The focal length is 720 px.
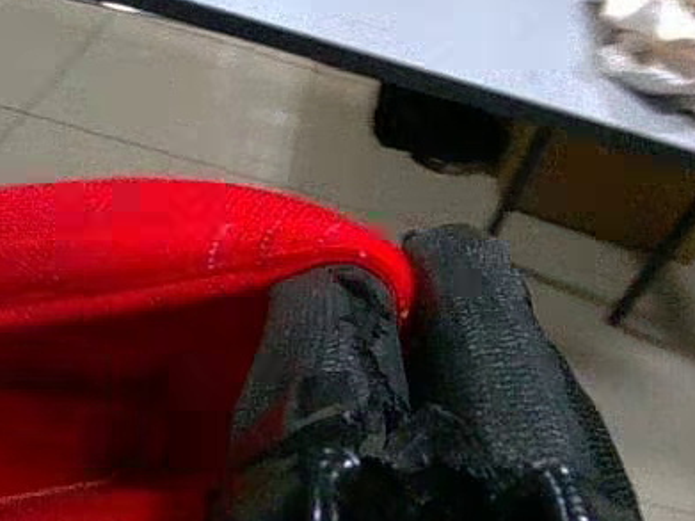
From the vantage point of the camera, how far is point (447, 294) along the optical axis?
0.246ft

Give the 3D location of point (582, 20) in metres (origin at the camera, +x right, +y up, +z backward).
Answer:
(0.202, 0.207, -0.594)

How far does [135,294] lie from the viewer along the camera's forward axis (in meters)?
0.088

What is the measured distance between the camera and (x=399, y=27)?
0.479 meters

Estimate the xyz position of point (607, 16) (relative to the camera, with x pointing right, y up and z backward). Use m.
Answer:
(0.222, 0.208, -0.588)

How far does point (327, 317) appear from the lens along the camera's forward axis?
6.8 cm

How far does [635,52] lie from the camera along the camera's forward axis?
52.9 cm

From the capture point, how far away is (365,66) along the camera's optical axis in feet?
1.448

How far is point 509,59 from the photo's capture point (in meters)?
0.491

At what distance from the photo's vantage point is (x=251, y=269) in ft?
0.269

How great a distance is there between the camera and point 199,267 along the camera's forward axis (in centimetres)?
8.5
